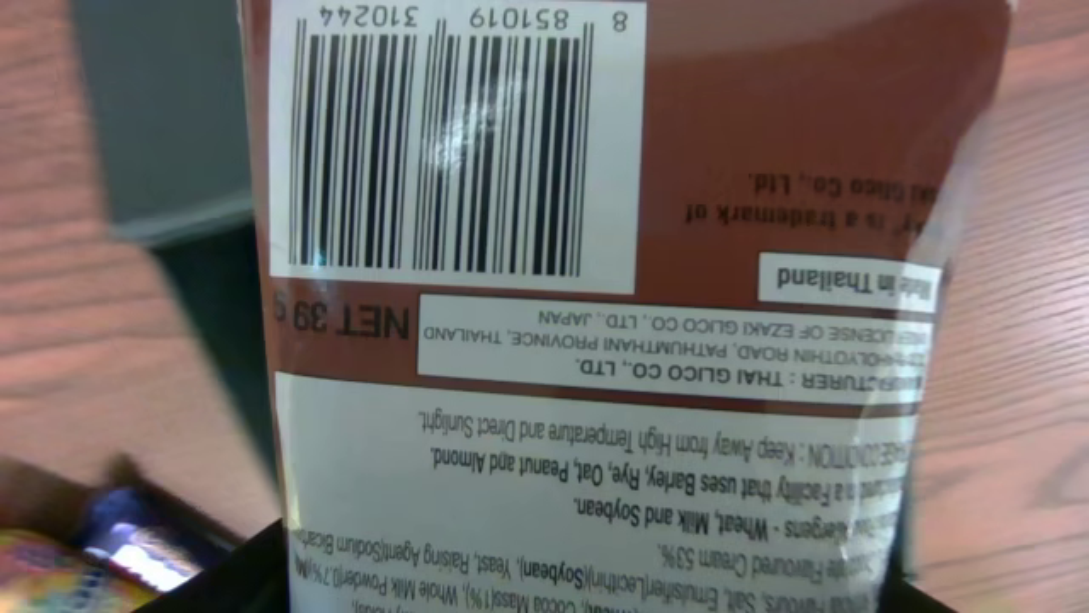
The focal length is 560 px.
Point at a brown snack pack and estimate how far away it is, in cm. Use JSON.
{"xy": [683, 256], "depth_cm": 5.3}
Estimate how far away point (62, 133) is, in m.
0.196
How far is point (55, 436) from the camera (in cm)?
23.7
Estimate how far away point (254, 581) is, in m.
0.060
